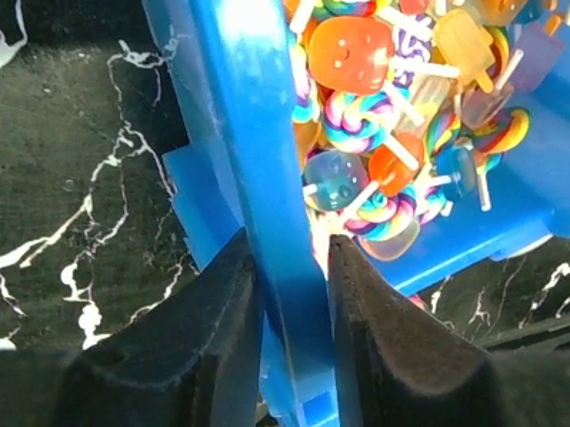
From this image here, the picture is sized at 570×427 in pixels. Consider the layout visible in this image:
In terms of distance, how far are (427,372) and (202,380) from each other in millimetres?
27

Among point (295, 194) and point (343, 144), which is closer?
point (295, 194)

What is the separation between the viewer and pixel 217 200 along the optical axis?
195 mm

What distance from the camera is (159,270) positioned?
0.254m

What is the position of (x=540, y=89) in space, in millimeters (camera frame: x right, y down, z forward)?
(95, -46, 224)

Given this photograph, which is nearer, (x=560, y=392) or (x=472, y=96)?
(x=560, y=392)

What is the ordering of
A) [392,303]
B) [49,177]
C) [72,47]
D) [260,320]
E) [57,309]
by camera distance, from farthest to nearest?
[57,309]
[49,177]
[72,47]
[260,320]
[392,303]

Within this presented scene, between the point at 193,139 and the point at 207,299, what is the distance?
0.382ft

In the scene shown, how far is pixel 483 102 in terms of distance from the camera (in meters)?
0.226

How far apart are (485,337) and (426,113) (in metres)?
0.248

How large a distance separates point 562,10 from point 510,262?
0.202 meters

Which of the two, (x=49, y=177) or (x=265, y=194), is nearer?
(x=265, y=194)

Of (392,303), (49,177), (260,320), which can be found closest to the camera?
(392,303)

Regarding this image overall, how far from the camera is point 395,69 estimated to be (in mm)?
192

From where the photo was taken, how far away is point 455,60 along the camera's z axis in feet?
0.683

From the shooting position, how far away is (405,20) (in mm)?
182

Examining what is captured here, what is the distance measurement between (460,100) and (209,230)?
104 mm

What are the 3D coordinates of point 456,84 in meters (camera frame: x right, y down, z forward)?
(0.061, -0.046, 0.216)

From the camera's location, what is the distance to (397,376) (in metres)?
0.066

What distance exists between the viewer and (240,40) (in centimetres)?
8.9

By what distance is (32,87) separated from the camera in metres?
0.187

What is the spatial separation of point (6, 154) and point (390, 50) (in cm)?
12.4

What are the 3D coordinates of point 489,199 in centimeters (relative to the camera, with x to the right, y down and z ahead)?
(8.2, -0.6, 24.4)
